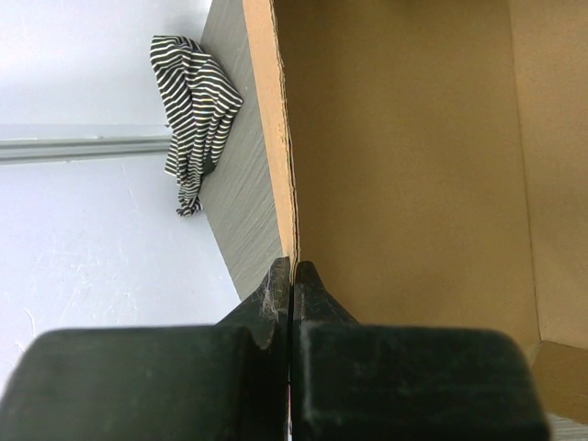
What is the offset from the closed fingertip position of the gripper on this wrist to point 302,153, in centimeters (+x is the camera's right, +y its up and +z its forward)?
(0.6, 4.8, 1.5)

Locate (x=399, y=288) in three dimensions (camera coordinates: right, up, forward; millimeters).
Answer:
(54, -34, 184)

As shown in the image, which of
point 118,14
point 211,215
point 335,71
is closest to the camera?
point 335,71

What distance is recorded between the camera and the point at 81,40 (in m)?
0.524

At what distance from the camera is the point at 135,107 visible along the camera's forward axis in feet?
2.210

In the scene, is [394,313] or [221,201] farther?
[221,201]

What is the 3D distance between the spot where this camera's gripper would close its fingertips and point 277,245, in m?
0.355

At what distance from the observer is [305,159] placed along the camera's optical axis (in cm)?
16.5

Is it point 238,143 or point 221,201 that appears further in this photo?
point 221,201

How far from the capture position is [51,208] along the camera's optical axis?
24.31 inches

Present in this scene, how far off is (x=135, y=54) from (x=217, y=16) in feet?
0.515

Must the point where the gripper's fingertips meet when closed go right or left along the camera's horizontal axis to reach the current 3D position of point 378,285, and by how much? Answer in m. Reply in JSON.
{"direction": "right", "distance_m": 0.044}

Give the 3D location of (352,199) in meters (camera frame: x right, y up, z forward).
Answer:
(0.028, 0.011, 0.174)

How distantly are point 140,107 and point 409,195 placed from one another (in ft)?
2.082

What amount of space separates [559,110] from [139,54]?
0.589 meters

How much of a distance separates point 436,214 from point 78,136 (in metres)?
0.697

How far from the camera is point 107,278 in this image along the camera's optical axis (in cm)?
60.2

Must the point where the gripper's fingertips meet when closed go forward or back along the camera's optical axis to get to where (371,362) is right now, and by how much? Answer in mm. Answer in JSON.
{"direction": "back", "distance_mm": 117}

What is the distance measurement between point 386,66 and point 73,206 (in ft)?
2.082

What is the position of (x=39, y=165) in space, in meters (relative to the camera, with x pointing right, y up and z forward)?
(-0.461, 0.102, 0.642)

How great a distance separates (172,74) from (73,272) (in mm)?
356

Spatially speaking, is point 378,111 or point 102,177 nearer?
point 378,111

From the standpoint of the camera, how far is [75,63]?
551mm

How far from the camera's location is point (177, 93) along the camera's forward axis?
56.7 centimetres

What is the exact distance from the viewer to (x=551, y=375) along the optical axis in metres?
0.222

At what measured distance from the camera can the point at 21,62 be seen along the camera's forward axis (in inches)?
20.32

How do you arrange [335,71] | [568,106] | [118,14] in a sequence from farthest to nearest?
[118,14]
[568,106]
[335,71]
